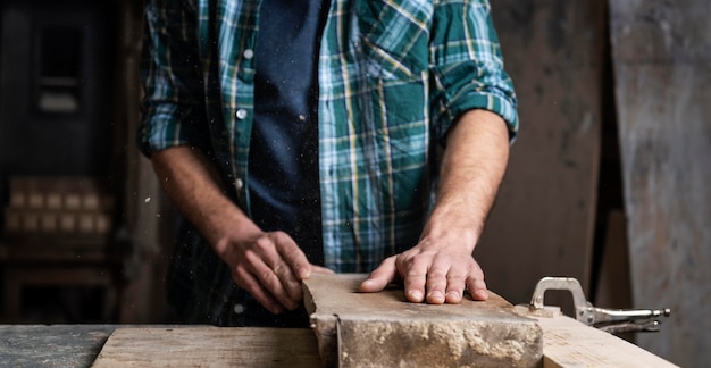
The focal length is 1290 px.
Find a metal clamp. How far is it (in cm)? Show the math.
Location: (600, 314)
Edges: (535, 289), (659, 327)
Size in pixels = √((659 - 535)² + (327 - 289)²) = 130 px
True size ≈ 19.0 cm
Depth = focal length · true size / size in pixels = 1290 · 19.0 / 130 = 188.5 cm
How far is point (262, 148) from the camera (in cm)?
229.0
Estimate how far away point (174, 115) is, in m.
2.357
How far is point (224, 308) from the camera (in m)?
2.340
